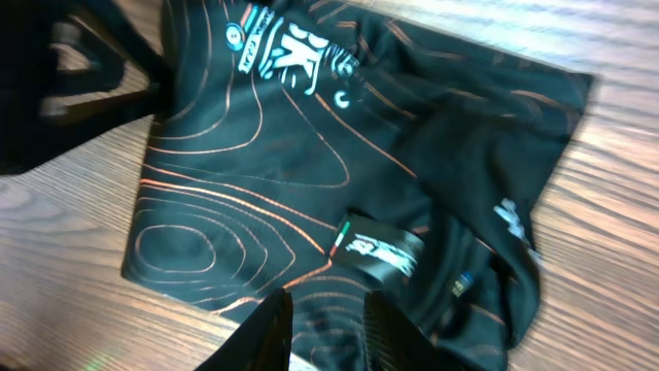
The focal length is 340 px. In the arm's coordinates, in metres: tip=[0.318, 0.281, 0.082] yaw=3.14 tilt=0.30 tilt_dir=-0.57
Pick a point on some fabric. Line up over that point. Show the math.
Fabric: at (351, 112)
Going straight down, the gripper lands at: (369, 206)
Error right in the picture ≈ -0.011 m
Error up in the picture ≈ 0.049 m
Picture right, in the arm's axes = (cos(yaw), sin(yaw)) = (cos(3.14), sin(3.14)) = (-1.000, 0.002)
Picture up, in the arm's axes = (-sin(yaw), cos(yaw)) = (-0.002, -1.000)
Move = error right × picture right + error up × picture up = -0.011 × (-1.000, 0.002) + 0.049 × (-0.002, -1.000) = (0.011, -0.049) m
Target = tip + move = (0.318, 0.281) + (0.011, -0.049) = (0.329, 0.232) m
Length of the move = √(0.011² + (-0.049)²) = 0.050 m
Lined up to begin with (within 0.02 m)? 0.050 ≥ 0.02, so no
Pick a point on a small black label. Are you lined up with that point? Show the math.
Small black label: at (378, 248)
Going straight down, the gripper lands at: (369, 206)
Error right in the picture ≈ 0.005 m
Error up in the picture ≈ -0.021 m
Picture right, in the arm's axes = (cos(yaw), sin(yaw)) = (cos(3.14), sin(3.14)) = (-1.000, 0.002)
Picture up, in the arm's axes = (-sin(yaw), cos(yaw)) = (-0.002, -1.000)
Move = error right × picture right + error up × picture up = 0.005 × (-1.000, 0.002) + (-0.021) × (-0.002, -1.000) = (-0.005, 0.021) m
Target = tip + move = (0.318, 0.281) + (-0.005, 0.021) = (0.313, 0.302) m
Length of the move = √((-0.005)² + 0.021²) = 0.022 m
Lined up (within 0.02 m)? 0.022 ≥ 0.02, so no
